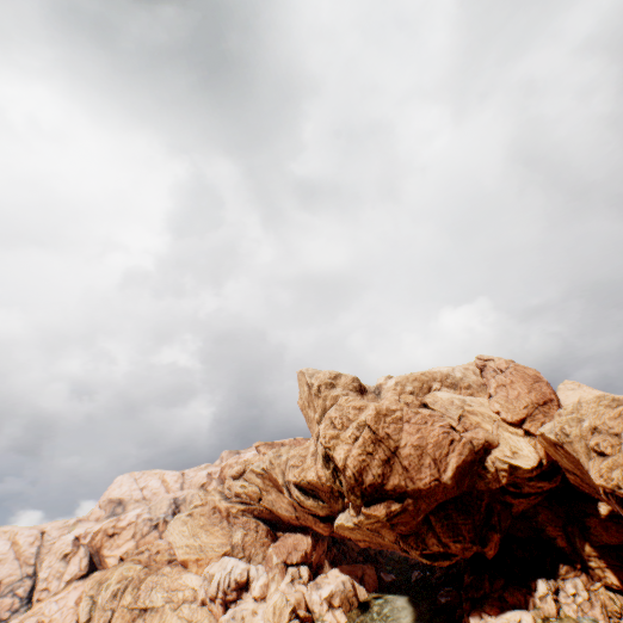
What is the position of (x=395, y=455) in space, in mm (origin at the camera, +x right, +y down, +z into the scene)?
(12199, 20557, 54214)

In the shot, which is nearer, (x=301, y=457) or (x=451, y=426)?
(x=451, y=426)

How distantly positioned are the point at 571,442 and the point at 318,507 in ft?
157

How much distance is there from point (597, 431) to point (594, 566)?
34414 mm

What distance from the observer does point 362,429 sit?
5799cm

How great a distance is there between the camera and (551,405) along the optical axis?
61169 millimetres

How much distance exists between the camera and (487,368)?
73.7 meters

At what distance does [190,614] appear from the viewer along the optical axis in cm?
8094

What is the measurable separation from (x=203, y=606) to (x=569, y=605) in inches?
2674

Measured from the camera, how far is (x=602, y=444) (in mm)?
37665

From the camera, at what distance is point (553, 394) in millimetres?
62335

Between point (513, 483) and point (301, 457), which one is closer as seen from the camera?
point (513, 483)

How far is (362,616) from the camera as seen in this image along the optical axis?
70776 mm

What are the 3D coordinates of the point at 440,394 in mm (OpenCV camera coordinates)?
(23109, 14912, 66335)

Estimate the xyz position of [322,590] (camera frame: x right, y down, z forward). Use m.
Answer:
(2.66, 53.09, 75.05)

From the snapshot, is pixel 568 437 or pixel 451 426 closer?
pixel 568 437

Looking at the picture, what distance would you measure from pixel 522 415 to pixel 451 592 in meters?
34.4

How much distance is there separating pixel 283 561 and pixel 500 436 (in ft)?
164

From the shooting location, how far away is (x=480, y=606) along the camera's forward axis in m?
57.9

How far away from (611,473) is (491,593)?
1442 inches

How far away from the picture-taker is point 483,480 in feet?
185

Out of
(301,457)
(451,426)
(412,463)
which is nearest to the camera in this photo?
(412,463)

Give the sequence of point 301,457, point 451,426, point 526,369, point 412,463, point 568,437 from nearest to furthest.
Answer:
1. point 568,437
2. point 412,463
3. point 451,426
4. point 526,369
5. point 301,457
